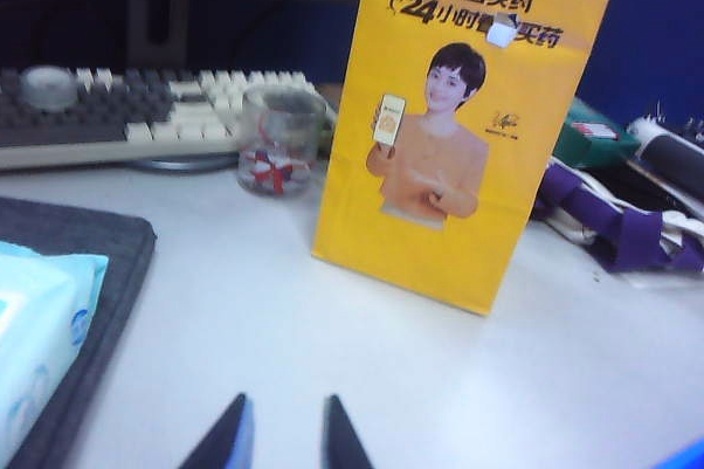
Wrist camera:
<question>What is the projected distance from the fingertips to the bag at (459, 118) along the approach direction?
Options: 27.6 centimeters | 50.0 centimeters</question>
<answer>27.6 centimeters</answer>
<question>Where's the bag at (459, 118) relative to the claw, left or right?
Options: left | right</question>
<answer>right</answer>
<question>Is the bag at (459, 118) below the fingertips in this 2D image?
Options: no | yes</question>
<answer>no</answer>
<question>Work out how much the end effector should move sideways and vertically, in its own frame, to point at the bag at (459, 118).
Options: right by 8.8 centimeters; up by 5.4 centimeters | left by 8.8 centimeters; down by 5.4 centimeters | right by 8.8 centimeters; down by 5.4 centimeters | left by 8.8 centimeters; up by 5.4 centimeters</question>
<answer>right by 8.8 centimeters; down by 5.4 centimeters</answer>
